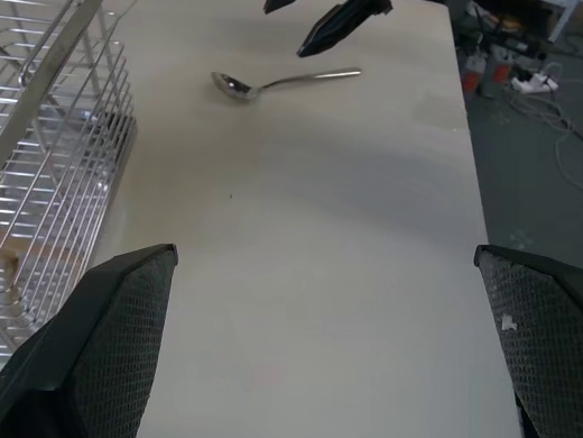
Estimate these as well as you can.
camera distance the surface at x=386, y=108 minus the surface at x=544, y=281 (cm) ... 37
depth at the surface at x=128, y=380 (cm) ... 7
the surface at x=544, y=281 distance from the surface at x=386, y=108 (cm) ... 39
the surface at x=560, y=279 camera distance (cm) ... 7
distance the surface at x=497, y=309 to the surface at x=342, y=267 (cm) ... 21
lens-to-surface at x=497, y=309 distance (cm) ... 9
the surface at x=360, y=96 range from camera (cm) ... 45
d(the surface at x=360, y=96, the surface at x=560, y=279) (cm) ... 40
